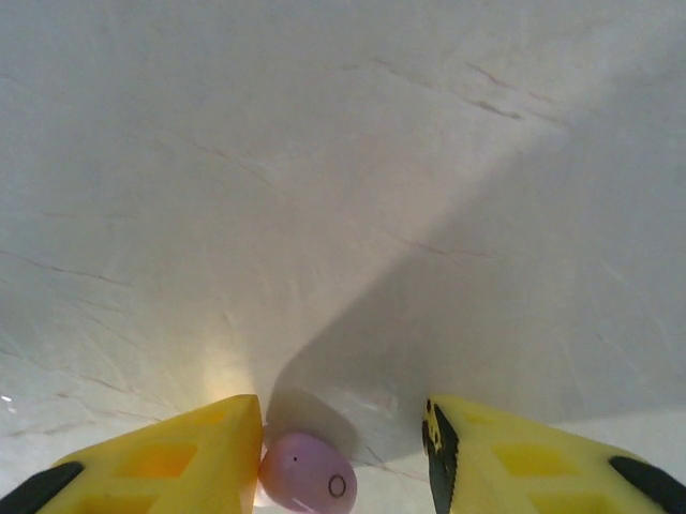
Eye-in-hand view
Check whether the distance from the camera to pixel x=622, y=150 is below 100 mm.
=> Yep
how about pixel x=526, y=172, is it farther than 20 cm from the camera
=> Nope
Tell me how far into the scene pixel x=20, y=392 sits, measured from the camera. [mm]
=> Looks like 97 mm.
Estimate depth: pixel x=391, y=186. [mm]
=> 77 mm from the camera.
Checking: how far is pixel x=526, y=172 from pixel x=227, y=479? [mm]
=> roughly 73 mm
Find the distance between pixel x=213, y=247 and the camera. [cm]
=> Maybe 8.3 cm.
